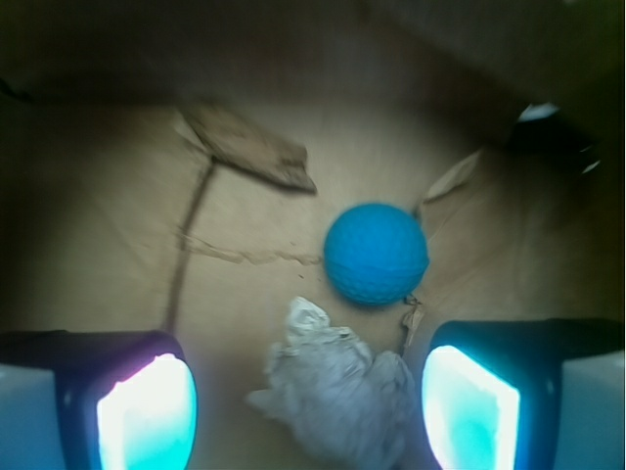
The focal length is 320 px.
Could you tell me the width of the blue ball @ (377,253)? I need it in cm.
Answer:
The blue ball @ (377,253) is approximately 3.7 cm in width.
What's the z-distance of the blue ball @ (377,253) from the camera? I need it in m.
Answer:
Along the camera's viewing axis, the blue ball @ (377,253) is 0.109 m out.
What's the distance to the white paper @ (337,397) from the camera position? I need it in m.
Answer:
Relative to the camera, the white paper @ (337,397) sits at a depth of 0.098 m.
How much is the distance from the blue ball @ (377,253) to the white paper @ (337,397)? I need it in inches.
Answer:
distance from the blue ball @ (377,253) to the white paper @ (337,397) is roughly 1.9 in
